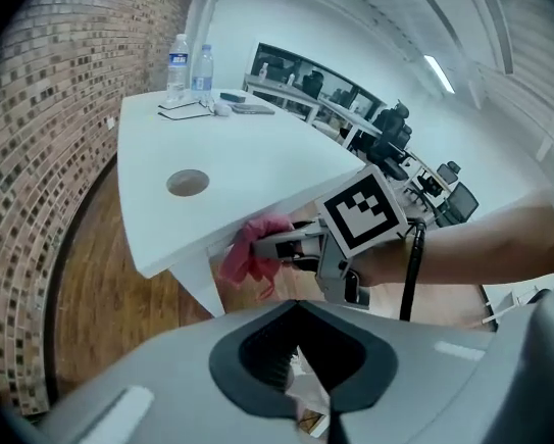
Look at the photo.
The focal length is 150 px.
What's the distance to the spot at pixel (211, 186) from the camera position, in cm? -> 21.9 cm
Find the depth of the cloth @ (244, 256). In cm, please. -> 22.2 cm
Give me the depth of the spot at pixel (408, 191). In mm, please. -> 2773 mm
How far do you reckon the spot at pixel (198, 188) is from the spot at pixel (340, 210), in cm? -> 19.0 cm
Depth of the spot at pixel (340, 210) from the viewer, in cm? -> 13.2 cm
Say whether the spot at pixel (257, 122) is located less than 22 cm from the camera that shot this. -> no
